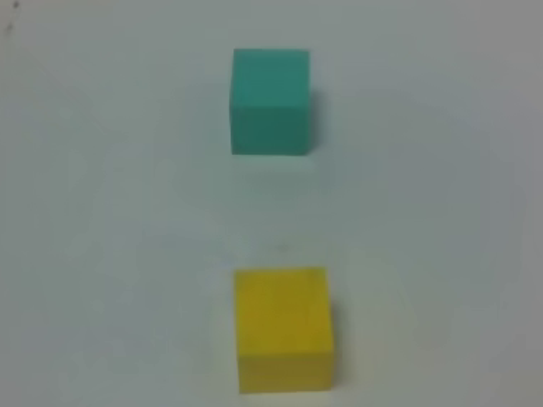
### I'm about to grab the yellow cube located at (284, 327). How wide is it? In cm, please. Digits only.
3.9

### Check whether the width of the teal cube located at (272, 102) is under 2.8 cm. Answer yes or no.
No.

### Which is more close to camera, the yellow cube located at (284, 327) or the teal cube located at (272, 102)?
yellow cube

